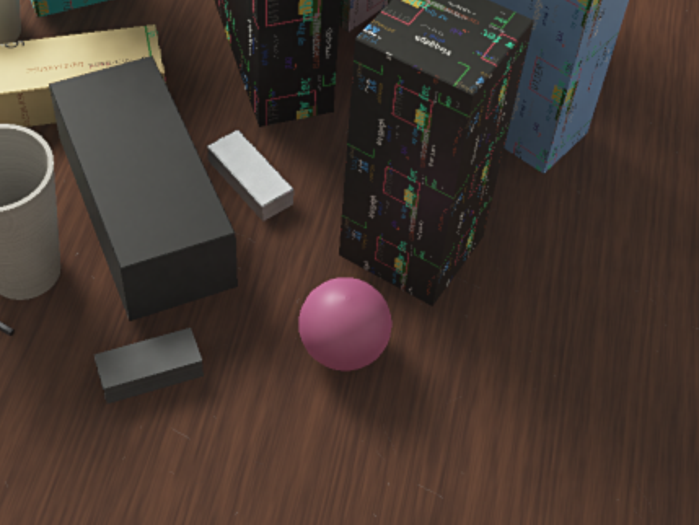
Please estimate how far the block at <149, 366> lies from the box at <144, 188>.
(A) 16.3 centimetres (B) 7.9 centimetres (C) 11.3 centimetres
Answer: C
how far apart the spot at <165, 149> and the spot at <351, 22>
(A) 22.1 centimetres (B) 47.5 centimetres
Answer: A
The spot at <351, 22> closer than the box at <144, 188>?
(A) Yes (B) No
Answer: B
